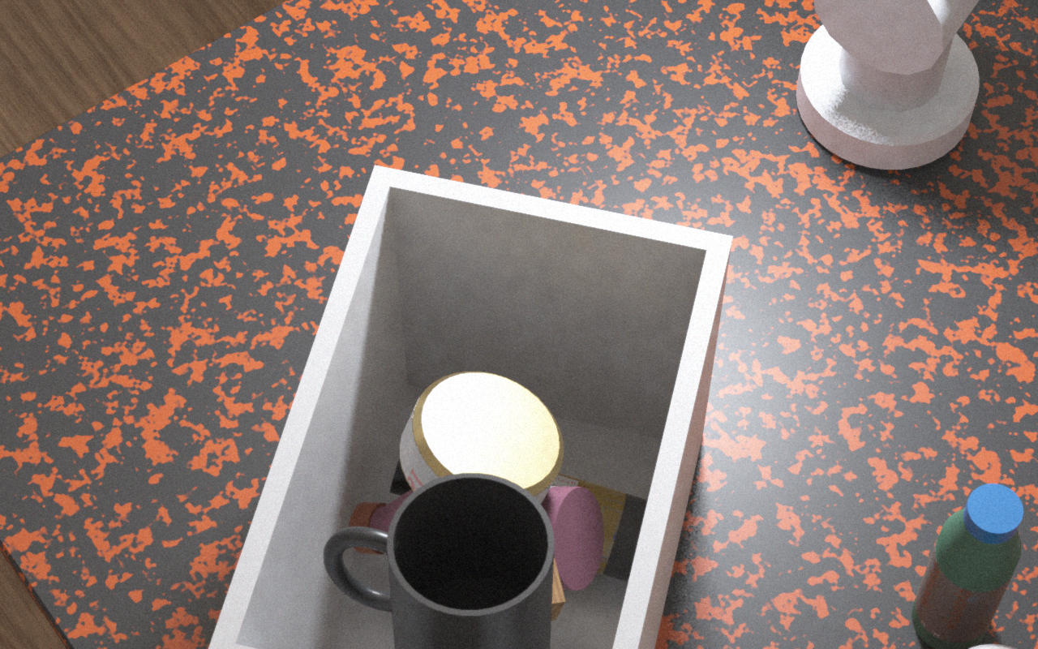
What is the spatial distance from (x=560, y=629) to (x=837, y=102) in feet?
1.357

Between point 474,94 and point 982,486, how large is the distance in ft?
1.619

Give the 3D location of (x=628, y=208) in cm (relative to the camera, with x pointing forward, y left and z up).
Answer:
(142.0, -7.3, 7.7)

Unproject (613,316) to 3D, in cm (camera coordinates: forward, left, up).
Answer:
(121.7, -5.4, 0.4)

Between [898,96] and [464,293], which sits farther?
[898,96]

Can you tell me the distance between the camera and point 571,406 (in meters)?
1.317

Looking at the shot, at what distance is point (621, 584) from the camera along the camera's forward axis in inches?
50.09

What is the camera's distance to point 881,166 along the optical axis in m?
1.429

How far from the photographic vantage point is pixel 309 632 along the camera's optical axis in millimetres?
1193

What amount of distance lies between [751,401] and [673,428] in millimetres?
270

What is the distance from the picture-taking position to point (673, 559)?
4.142ft

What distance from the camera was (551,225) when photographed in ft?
3.788

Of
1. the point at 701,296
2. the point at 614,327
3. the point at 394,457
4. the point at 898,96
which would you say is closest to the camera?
the point at 701,296

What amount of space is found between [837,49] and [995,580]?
0.432 metres

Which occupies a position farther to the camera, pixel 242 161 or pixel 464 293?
pixel 242 161

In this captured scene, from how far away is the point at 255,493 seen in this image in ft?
4.291

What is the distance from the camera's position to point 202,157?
144.2 cm
